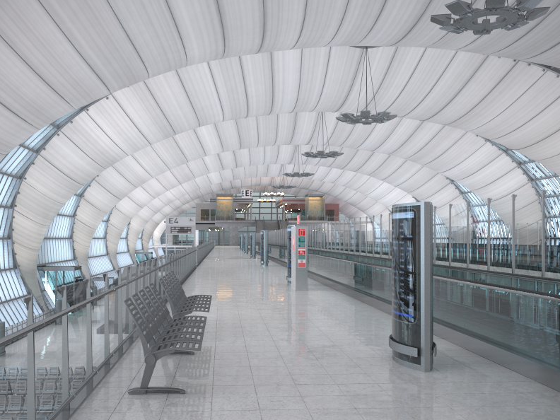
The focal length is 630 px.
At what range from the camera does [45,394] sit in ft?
15.6

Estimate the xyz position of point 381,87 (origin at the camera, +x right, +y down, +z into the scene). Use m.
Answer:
(7.45, -9.01, 46.78)

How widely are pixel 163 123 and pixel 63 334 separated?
1675 inches

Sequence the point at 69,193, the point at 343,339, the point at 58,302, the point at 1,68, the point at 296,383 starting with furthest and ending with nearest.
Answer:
1. the point at 69,193
2. the point at 1,68
3. the point at 343,339
4. the point at 296,383
5. the point at 58,302

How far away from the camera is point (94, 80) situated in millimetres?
29601

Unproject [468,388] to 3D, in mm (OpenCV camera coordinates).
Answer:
(1850, 1755, 6161)

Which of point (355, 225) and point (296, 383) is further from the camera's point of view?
point (355, 225)

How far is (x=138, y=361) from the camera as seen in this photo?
739 centimetres

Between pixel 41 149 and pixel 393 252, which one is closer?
pixel 393 252

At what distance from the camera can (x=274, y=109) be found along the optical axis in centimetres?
5006

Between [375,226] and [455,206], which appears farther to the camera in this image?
[375,226]

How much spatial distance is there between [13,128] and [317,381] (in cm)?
2696

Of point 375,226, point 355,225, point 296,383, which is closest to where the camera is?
point 296,383

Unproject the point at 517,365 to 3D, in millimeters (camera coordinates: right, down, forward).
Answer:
(2605, 1702, 6901)

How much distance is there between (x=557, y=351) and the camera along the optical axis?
6.30m

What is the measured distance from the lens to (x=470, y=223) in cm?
1241

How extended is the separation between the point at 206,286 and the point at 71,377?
13.6 metres

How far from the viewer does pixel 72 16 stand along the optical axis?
83.6ft

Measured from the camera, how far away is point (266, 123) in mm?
63206

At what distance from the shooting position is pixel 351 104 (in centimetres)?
4976

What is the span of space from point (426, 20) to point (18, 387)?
30121mm

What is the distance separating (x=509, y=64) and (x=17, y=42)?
106 ft

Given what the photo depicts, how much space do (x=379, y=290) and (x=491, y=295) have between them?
5571mm
